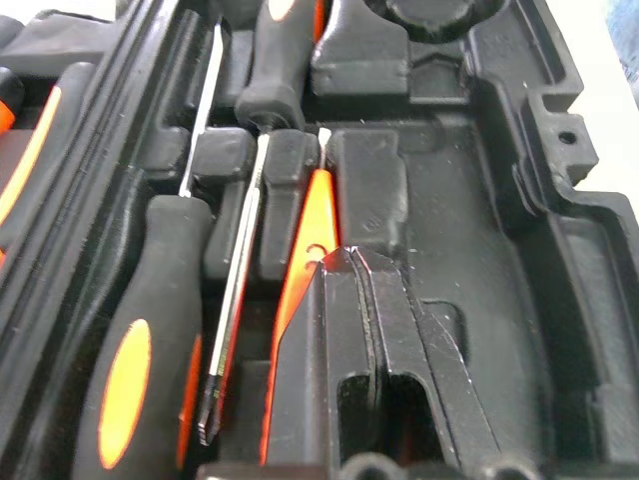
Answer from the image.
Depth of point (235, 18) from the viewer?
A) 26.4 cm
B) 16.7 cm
B) 16.7 cm
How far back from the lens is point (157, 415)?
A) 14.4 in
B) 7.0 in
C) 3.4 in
C) 3.4 in
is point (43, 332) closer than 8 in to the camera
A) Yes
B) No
A) Yes
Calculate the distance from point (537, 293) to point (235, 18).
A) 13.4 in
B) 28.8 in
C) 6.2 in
C) 6.2 in
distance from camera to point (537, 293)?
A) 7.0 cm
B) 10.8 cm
B) 10.8 cm
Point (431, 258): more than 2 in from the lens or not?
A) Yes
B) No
A) Yes
